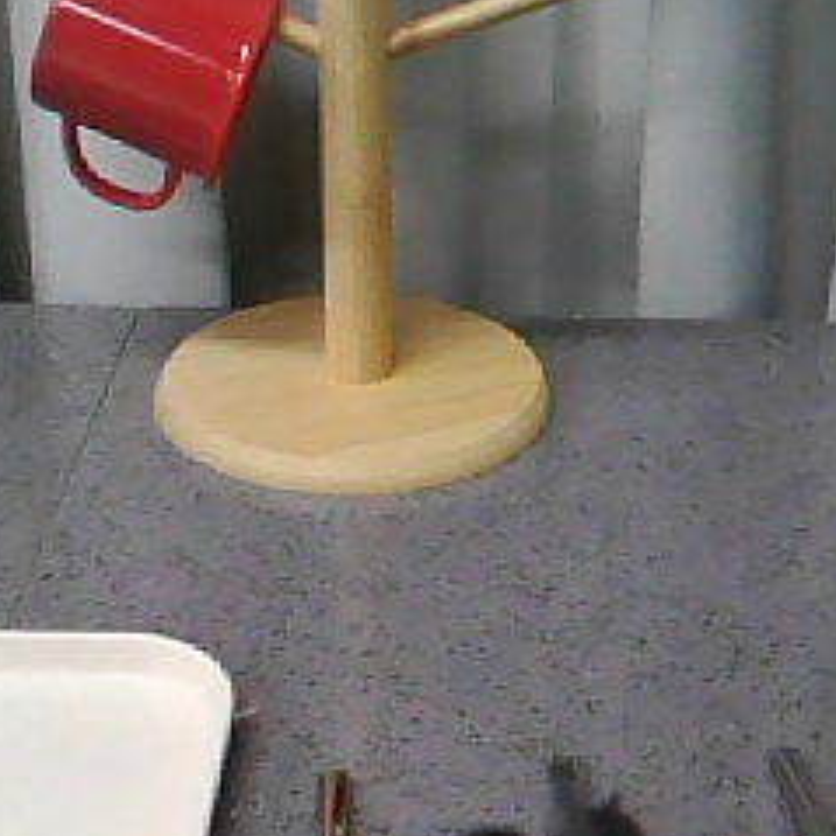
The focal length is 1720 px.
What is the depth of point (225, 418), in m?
0.62
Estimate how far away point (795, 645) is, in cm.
53.1
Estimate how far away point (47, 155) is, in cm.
70.6
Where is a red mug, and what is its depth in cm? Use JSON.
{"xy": [159, 36], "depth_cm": 56.9}
